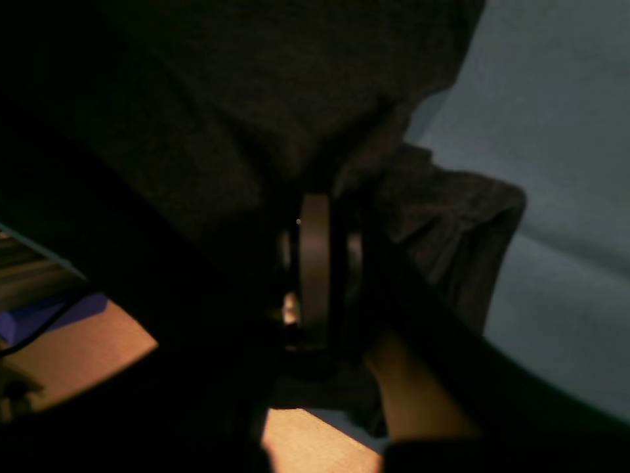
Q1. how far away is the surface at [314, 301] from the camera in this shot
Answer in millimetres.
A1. 94 mm

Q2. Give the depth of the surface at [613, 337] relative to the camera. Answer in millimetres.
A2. 194 mm

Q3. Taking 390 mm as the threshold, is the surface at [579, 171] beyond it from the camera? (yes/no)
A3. no

